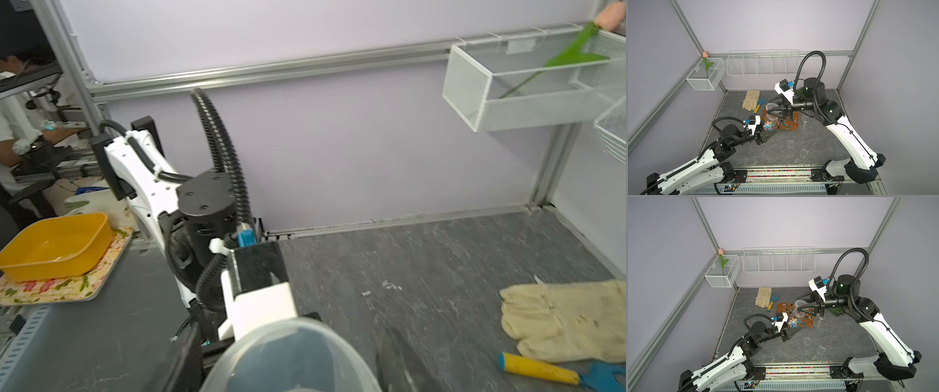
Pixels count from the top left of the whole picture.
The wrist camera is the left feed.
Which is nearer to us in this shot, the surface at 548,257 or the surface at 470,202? surface at 548,257
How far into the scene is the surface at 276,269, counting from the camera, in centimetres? 19.5
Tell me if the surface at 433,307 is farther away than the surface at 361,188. no
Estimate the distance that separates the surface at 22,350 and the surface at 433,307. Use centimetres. 82.2
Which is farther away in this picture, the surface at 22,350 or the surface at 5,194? surface at 5,194
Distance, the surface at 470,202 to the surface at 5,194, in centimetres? 164.6
